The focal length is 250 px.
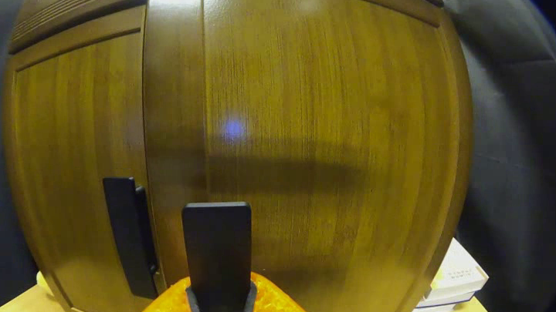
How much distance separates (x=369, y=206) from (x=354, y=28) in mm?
130

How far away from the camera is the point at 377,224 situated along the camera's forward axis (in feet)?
0.512

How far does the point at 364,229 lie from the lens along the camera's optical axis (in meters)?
0.156

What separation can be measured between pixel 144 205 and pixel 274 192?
85mm

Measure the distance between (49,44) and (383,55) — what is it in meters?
0.255

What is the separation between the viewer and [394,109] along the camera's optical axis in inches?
5.72

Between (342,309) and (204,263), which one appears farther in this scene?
(342,309)

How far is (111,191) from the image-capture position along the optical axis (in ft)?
0.432

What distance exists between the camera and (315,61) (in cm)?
13.6

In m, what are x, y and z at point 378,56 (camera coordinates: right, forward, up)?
(0.067, 0.138, 0.071)

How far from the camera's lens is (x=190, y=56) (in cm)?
13.0

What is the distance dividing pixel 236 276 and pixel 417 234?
13.9cm

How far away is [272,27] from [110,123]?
5.07 inches

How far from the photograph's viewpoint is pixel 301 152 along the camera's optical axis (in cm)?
14.5

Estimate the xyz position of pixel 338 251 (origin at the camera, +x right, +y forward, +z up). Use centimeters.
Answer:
(4.5, 15.7, -7.3)

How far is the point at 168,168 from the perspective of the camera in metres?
0.139

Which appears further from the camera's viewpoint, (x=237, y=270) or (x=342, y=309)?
(x=342, y=309)

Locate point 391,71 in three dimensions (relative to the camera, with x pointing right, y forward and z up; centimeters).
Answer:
(7.7, 14.0, 6.2)

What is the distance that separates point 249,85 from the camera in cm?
13.6

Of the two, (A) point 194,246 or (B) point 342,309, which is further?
(B) point 342,309
